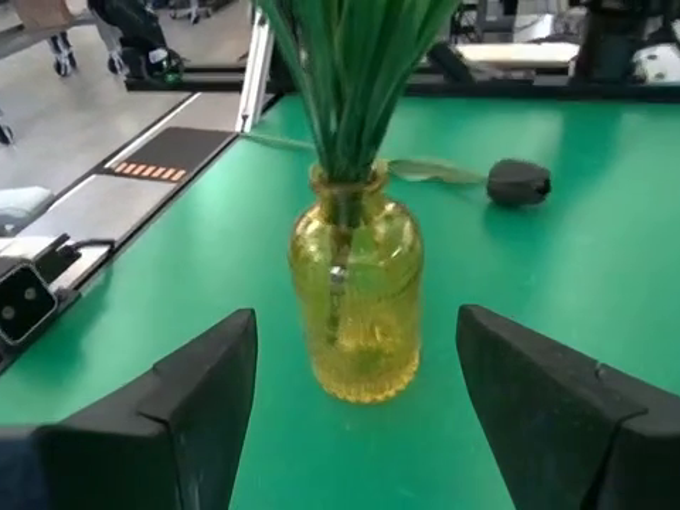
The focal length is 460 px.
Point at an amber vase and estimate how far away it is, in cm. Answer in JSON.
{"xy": [356, 247], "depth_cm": 18.2}
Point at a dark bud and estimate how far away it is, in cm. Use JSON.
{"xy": [520, 177], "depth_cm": 34.1}
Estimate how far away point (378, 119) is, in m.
0.151
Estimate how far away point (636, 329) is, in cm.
26.1
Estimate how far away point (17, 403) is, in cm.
28.6
